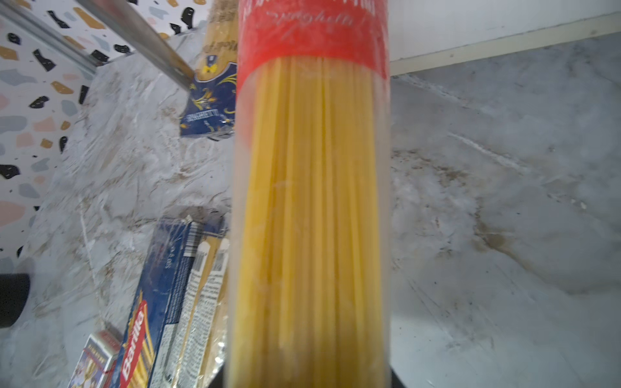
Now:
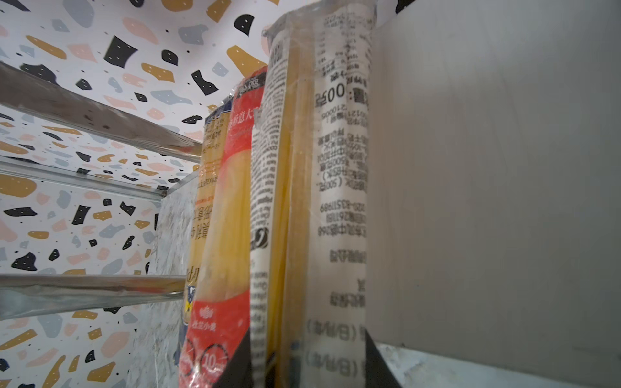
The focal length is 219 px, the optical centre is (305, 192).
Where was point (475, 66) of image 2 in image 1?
out of view
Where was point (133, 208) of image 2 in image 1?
[52, 64]
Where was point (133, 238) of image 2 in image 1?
[47, 100]
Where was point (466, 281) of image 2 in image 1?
[441, 19]
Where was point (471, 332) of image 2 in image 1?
[440, 40]
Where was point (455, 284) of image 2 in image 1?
[435, 23]
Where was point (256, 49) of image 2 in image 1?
out of view
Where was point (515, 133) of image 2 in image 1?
out of view
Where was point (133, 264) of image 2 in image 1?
[42, 131]
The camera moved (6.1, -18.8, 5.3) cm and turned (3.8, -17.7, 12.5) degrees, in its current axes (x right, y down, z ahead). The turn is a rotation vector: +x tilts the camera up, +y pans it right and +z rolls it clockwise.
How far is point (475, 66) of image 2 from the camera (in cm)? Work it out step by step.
In image 1: out of view, so can't triangulate
Depth ≈ 11.4 cm
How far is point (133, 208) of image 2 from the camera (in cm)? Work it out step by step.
In image 1: (52, 64)
Lens distortion: small, but non-square pixels can throw off triangulation
Depth ≈ 70.9 cm
